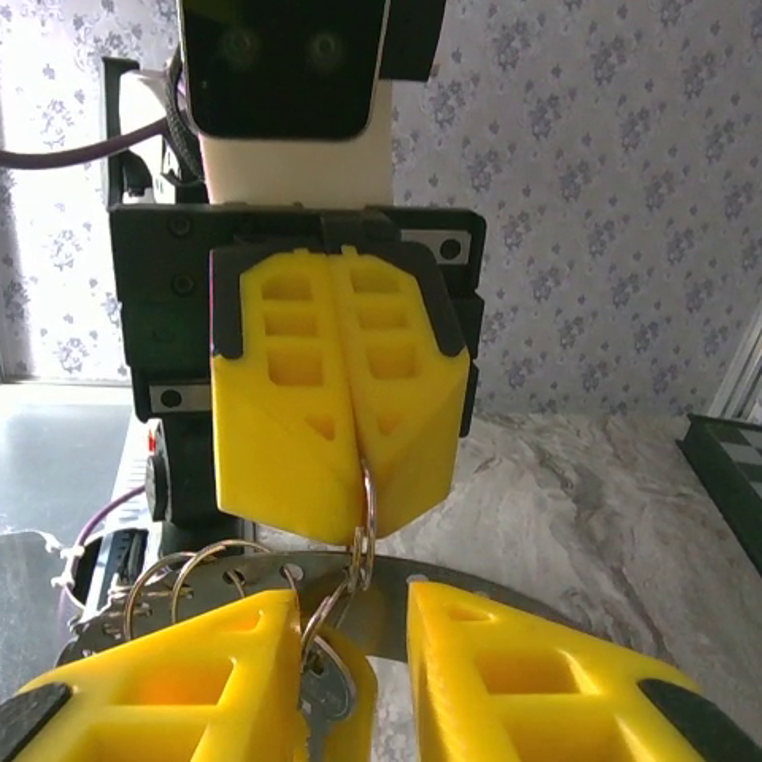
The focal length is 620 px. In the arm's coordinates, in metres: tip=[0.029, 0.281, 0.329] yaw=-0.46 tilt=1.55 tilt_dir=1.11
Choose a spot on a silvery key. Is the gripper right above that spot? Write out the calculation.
Silvery key: at (323, 696)
Where the gripper would land: (343, 692)
Offset right in the picture ≈ -0.003 m
Offset up in the picture ≈ 0.002 m
Picture right, in the arm's axes = (cos(yaw), sin(yaw)) = (cos(-0.46), sin(-0.46)) = (0.896, -0.444)
Picture up, in the arm's axes = (-sin(yaw), cos(yaw)) = (0.444, 0.896)
Move = offset right * picture right + offset up * picture up = -0.003 * (0.896, -0.444) + 0.002 * (0.444, 0.896) = (-0.002, 0.003) m
Goal = tip + move = (0.029, 0.281) + (-0.002, 0.003) = (0.027, 0.284) m
Length of the move = sqrt((-0.002)^2 + 0.003^2) = 0.004 m
Lined up (within 0.02 m)? 0.004 < 0.02, so yes
